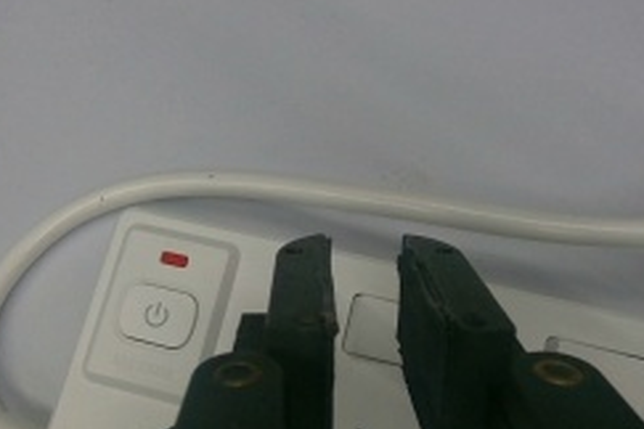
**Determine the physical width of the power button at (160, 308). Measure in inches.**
0.5

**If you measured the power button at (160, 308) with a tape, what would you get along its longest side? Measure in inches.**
0.7

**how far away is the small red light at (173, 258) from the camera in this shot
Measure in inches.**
5.4

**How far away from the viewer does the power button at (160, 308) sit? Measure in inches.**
5.3

